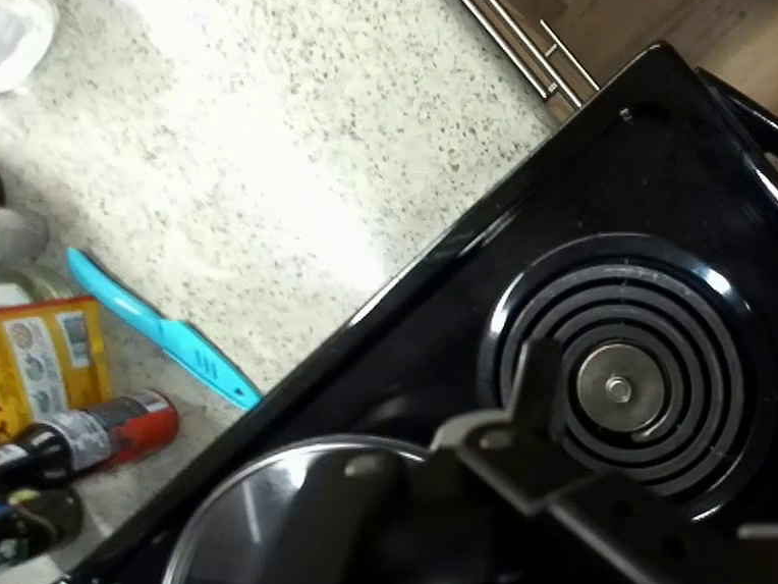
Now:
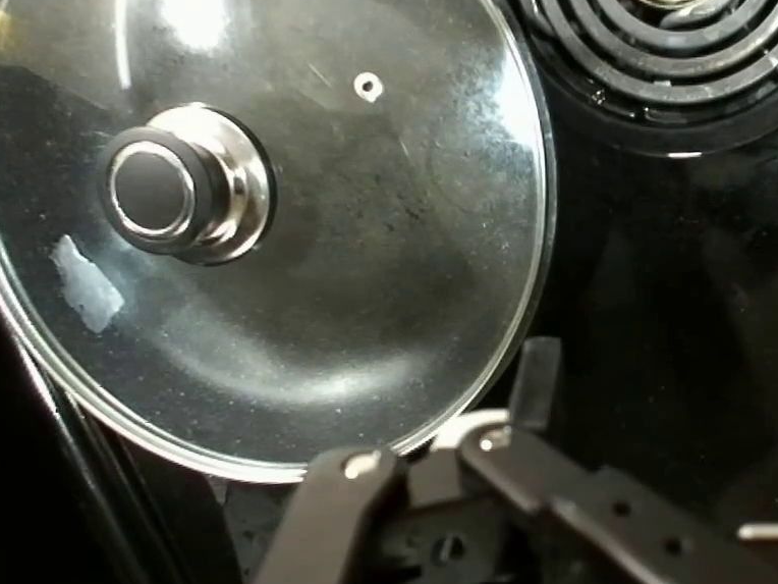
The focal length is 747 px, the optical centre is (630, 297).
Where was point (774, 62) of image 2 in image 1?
[720, 454]
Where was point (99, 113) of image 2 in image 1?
out of view
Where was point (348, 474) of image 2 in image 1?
on the gripper
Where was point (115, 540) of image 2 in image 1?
out of view
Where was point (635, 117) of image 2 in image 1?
hidden
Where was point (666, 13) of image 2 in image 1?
[632, 437]
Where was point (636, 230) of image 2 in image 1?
out of view
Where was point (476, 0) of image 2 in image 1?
hidden
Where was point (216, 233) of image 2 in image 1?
out of view
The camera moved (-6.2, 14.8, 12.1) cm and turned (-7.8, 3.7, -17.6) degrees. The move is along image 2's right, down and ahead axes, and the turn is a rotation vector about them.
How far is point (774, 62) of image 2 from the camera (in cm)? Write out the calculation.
Match in image 1: (720, 454)
Lens distortion: small
Without the rotation = (720, 454) rotated by (7.8, -3.7, 17.6) degrees = (636, 363)
Shift in y = 363 − 62 = 301 px
Pixels from centre = 363 − 297 = 66 px
Depth = (focal length × move down − pixels from centre × move ahead) / shift = (747 × 14.8 − 66 × 12.1) / 301 = (11055.6 − 798.6) / 301 = 10257 / 301 = 34.1 cm
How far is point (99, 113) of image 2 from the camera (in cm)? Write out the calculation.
Match in image 1: out of view, so can't triangulate
Depth by eye ≈ 33.9 cm
